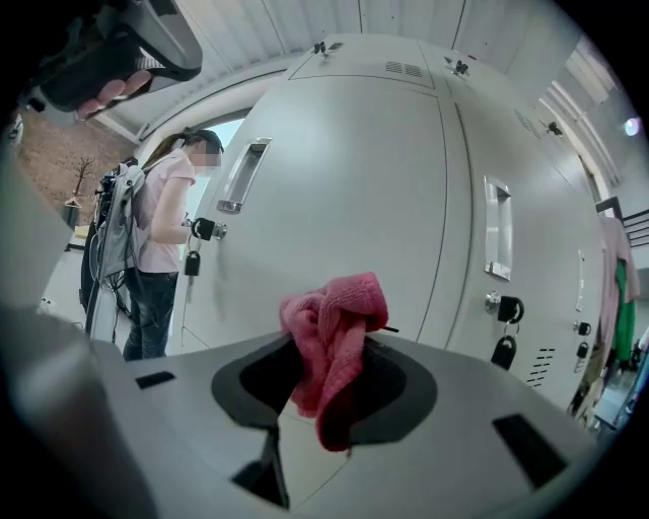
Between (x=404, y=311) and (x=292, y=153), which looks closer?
(x=404, y=311)

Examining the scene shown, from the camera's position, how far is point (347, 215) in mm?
133

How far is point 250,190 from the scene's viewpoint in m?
0.16

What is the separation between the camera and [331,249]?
0.431ft

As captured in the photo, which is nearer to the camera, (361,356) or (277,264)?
(361,356)

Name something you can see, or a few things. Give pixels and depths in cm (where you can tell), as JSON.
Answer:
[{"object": "pale grey locker door", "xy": [345, 194], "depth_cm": 13.5}, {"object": "black tag", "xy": [504, 353]}, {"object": "recessed handle", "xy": [244, 175], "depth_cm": 16.1}, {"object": "crumpled pink cloth", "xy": [335, 329], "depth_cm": 8.4}, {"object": "person", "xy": [163, 224]}]

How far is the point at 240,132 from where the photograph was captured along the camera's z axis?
0.584ft

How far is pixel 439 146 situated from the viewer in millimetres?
124

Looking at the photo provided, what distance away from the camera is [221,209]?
161 millimetres

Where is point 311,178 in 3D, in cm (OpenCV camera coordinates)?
(-1.2, -7.8, 14.4)

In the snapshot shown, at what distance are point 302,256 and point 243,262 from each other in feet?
0.21

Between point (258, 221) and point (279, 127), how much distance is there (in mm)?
137

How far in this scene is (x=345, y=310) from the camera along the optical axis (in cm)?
8.6

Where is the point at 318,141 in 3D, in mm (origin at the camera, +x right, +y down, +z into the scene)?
(-6, -130, 149)

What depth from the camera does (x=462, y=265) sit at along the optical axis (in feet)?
0.36

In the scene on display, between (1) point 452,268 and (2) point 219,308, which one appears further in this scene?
(2) point 219,308

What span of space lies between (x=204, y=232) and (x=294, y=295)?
0.12 meters

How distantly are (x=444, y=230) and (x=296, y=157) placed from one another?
0.546 ft
